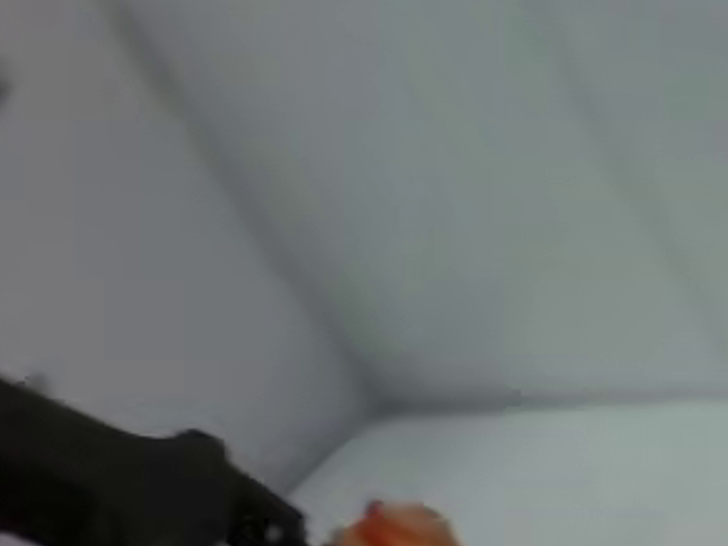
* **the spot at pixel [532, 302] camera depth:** 798 mm.
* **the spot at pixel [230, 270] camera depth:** 974 mm.
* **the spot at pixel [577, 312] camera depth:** 773 mm.
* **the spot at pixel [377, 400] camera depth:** 1017 mm.
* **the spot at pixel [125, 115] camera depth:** 946 mm.
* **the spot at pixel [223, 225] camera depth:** 972 mm.
